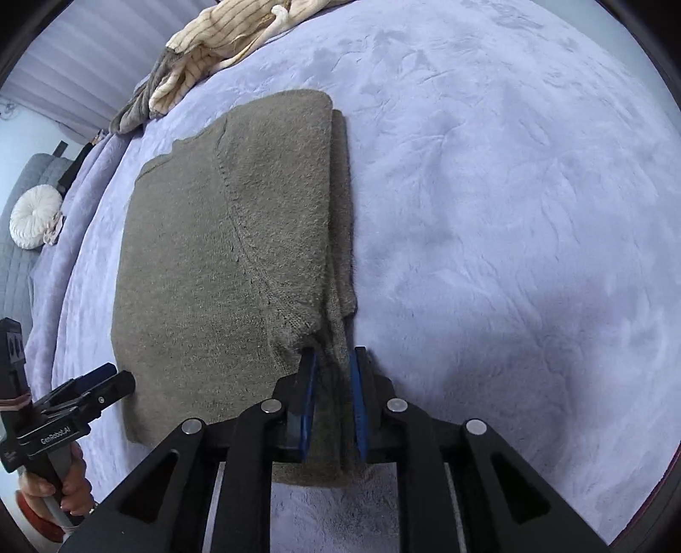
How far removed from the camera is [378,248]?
0.130 meters

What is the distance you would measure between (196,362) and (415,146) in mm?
178

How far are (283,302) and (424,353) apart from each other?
0.216 ft

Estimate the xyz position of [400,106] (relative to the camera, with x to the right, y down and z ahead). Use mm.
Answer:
(45, -123, 139)

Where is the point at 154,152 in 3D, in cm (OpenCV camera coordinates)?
(-26.3, -20.3, 27.7)

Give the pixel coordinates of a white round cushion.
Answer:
[36,217]

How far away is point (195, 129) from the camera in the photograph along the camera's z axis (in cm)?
23.6

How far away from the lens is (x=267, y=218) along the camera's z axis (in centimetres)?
12.9

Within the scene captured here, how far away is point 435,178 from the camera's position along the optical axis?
0.123 m

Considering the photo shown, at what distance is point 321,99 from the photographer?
141mm

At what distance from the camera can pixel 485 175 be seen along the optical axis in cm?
10.9

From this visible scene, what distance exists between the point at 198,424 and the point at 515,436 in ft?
0.399

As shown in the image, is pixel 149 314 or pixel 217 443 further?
pixel 149 314

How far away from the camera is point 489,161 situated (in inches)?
4.27

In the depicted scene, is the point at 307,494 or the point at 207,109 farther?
the point at 207,109

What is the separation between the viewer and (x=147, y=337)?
146mm

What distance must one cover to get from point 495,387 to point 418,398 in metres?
0.035

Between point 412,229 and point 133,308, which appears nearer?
point 412,229
